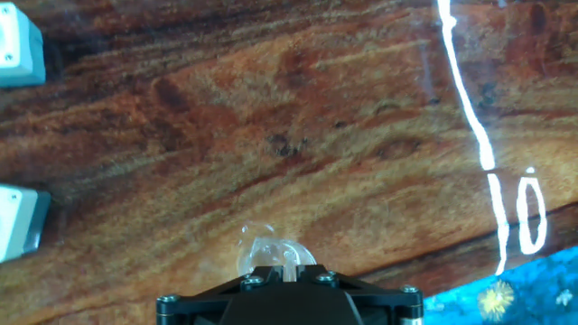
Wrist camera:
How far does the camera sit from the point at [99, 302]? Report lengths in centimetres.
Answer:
50.4cm
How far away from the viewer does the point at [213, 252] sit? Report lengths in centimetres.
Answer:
53.2cm
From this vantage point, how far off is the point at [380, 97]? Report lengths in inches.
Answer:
23.3in
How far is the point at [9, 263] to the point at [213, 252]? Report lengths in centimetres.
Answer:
24.0cm
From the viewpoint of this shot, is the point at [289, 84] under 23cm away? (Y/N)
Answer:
N
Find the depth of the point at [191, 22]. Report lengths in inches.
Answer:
21.6in
